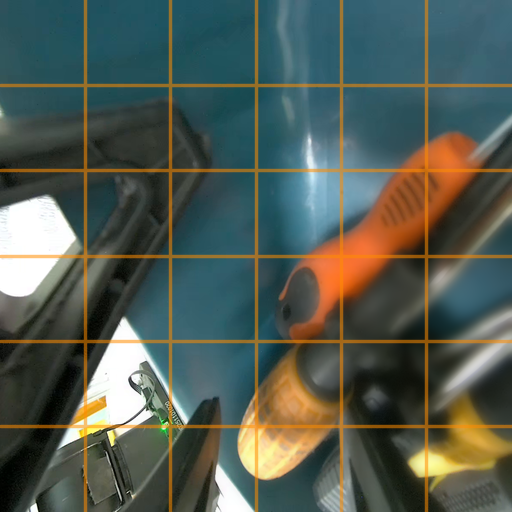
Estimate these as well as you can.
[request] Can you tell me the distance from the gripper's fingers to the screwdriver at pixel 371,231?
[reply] 6 centimetres
